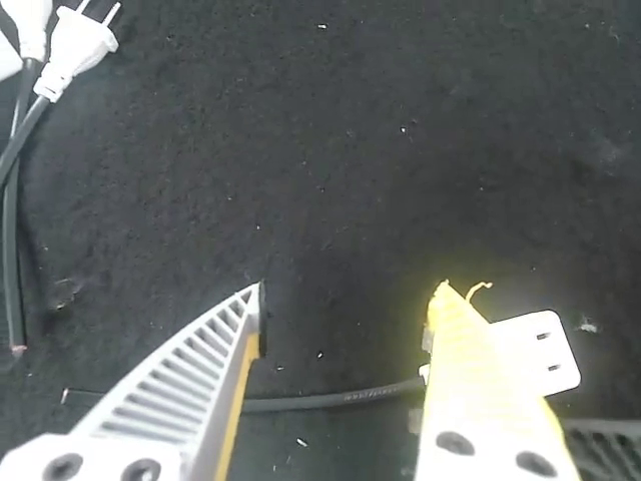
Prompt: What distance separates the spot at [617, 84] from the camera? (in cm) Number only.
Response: 23.7

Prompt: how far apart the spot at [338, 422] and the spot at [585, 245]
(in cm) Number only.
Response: 13.7

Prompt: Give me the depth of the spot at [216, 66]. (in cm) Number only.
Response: 21.4

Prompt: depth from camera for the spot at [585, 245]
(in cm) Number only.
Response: 20.9

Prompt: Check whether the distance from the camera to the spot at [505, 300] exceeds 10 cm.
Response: yes

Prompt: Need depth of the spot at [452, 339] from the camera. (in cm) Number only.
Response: 9.5

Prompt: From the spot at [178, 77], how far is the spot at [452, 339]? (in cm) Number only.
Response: 17.4

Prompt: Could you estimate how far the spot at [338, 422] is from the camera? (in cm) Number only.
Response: 17.5

